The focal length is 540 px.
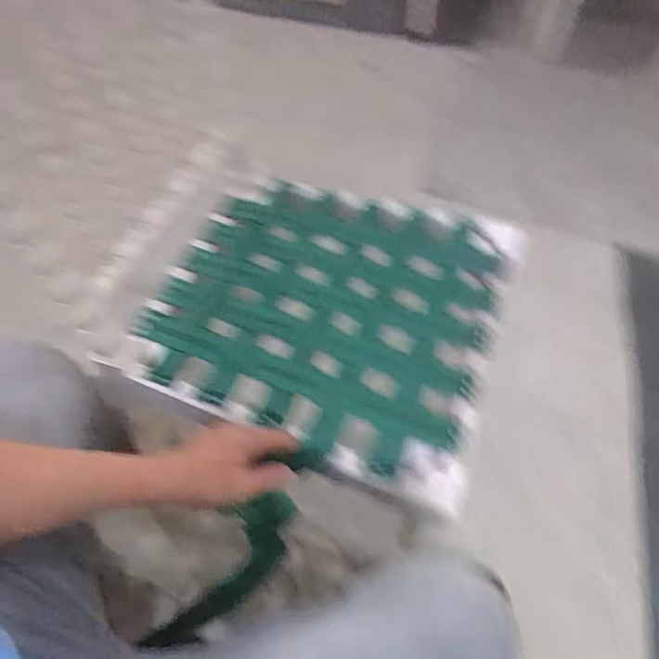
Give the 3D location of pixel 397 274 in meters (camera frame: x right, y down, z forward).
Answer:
(0.098, -0.079, 0.772)

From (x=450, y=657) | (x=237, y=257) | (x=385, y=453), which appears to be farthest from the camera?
(x=237, y=257)

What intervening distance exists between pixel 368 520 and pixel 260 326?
0.411 m

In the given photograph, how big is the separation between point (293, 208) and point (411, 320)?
29.5cm

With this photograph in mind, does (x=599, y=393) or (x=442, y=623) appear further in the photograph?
(x=599, y=393)

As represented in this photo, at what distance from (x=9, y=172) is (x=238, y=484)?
382 mm

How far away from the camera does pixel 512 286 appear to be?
1363 millimetres

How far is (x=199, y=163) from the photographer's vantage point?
731mm

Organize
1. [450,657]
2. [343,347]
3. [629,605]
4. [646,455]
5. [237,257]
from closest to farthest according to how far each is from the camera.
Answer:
[450,657] < [343,347] < [237,257] < [629,605] < [646,455]

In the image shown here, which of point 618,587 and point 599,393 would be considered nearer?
point 618,587

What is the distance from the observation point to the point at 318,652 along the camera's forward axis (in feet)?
1.415

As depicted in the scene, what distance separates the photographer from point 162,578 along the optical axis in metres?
0.932

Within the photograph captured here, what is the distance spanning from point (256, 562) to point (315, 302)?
0.493 m

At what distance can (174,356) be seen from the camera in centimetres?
69.6

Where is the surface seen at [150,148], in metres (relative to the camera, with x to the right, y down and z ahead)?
(-0.225, -0.229, 0.679)

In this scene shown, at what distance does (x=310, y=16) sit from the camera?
70.48 inches

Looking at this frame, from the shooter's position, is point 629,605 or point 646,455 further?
point 646,455

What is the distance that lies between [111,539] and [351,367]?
0.569m

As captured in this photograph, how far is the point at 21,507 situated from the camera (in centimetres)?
46.6

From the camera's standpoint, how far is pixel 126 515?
93.0 cm

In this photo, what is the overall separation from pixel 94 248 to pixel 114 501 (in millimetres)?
284

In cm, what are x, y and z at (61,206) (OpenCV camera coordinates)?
(-27.6, -12.7, 55.6)

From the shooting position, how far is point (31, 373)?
124.9 cm
